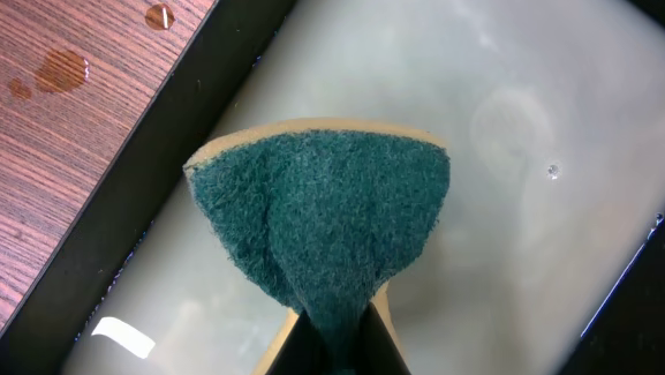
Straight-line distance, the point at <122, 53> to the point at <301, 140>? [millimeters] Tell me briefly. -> The Euclidean distance from the point at <122, 53> to the point at <301, 140> measures 108 millimeters.
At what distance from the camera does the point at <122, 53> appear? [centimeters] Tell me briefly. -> The depth of the point at <122, 53> is 14.3 centimeters.
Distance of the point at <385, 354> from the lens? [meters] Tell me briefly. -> From the viewpoint of this photo, the point at <385, 354> is 0.067 meters away.
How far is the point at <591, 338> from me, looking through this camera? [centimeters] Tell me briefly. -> In camera coordinates, the point at <591, 338> has a depth of 14.7 centimeters.
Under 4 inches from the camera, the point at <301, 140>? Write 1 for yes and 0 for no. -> 1
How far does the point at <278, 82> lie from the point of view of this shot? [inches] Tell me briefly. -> The point at <278, 82> has a depth from the camera of 5.7 inches.
